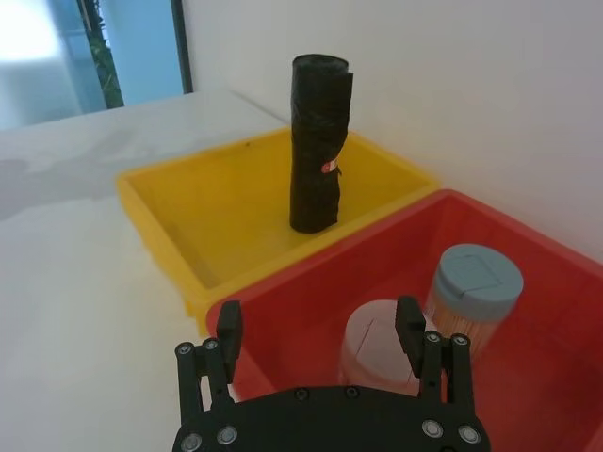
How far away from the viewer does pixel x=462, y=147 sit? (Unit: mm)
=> 371 millimetres
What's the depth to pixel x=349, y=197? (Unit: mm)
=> 420 millimetres
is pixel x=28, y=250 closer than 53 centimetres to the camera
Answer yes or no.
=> yes
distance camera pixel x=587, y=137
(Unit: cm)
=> 29 centimetres
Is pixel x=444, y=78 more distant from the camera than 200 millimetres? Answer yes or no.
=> yes
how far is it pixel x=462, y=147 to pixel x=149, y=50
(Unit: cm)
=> 98 centimetres
